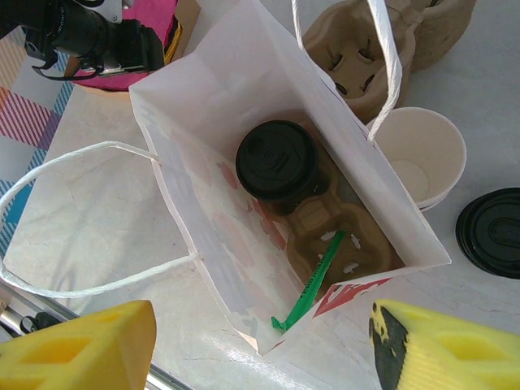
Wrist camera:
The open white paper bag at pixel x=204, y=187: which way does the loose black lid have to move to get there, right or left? left
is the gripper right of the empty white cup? no
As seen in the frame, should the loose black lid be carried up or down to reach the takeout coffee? up
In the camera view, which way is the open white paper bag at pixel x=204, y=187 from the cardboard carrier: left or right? left
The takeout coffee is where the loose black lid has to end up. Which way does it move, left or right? left
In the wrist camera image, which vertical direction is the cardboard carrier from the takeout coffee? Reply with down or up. down
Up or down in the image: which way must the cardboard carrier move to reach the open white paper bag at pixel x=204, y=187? up
